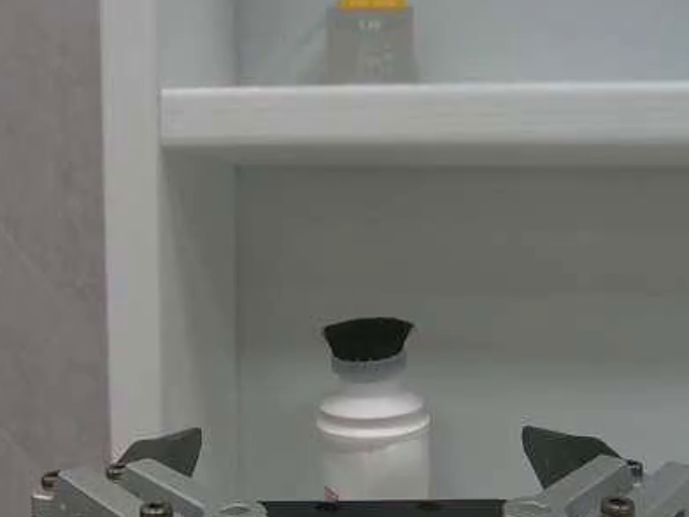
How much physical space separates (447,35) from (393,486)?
17.1 centimetres

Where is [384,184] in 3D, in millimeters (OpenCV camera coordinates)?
(16, -30, 285)

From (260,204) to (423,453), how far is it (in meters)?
0.124

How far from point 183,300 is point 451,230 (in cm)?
11.6

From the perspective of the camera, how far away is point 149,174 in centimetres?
20.3

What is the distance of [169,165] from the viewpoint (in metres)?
0.211

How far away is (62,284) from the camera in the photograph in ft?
1.026

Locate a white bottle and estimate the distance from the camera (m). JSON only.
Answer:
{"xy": [372, 423], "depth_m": 0.225}

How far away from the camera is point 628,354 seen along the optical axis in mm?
282

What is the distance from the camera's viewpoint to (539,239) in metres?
0.282

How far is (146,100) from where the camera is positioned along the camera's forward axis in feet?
0.662

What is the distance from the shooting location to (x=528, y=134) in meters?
0.198

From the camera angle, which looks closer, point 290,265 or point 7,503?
point 290,265

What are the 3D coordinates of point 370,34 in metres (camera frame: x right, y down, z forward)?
(0.009, -0.082, 0.256)

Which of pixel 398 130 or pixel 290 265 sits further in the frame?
pixel 290 265

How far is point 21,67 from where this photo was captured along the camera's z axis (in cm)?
30.8

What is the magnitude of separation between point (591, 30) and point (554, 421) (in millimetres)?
156

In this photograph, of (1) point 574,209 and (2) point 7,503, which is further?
(2) point 7,503
